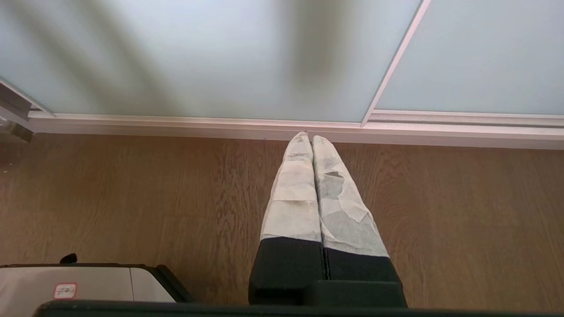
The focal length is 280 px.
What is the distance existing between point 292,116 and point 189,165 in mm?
310

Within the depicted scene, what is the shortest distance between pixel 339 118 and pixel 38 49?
635mm

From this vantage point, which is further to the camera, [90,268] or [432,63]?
[432,63]

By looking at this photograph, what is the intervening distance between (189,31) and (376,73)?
0.354 m

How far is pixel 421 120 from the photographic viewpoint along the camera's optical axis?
0.735 m

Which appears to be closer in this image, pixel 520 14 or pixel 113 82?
pixel 520 14

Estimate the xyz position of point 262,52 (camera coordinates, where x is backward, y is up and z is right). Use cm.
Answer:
(-50.8, 19.2, -3.9)

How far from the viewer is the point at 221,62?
537 millimetres

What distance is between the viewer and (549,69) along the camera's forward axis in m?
0.551

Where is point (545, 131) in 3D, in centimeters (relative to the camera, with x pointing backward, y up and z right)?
(-73.7, 7.3, 68.3)

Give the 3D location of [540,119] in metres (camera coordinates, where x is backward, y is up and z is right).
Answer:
(-0.720, 0.101, 0.657)

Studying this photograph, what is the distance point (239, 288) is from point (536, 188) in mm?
825

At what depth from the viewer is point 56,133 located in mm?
799

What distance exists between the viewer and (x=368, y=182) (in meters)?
0.756

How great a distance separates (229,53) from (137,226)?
0.492m

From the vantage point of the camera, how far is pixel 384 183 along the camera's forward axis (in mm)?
756

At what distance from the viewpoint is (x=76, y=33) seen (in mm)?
482

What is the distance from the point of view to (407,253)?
2.287 feet

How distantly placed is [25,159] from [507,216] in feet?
4.280

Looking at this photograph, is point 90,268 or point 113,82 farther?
point 113,82

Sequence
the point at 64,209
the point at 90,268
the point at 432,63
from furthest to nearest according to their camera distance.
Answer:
the point at 64,209
the point at 432,63
the point at 90,268

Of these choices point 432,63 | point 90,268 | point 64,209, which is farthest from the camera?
point 64,209

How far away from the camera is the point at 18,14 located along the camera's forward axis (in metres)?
0.448
